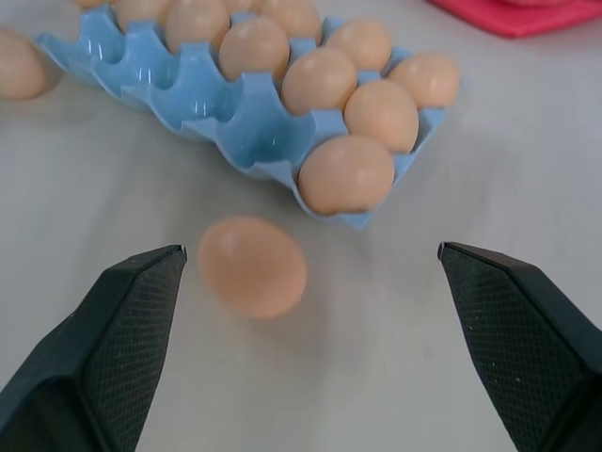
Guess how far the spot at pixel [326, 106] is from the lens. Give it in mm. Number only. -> 212
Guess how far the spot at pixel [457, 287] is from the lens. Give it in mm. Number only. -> 94
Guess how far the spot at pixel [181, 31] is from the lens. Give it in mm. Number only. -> 236
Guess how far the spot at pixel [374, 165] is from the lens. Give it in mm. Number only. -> 172
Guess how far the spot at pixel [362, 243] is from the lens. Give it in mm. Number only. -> 192
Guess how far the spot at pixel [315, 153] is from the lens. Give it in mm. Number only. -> 182
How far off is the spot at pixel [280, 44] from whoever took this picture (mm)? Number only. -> 225
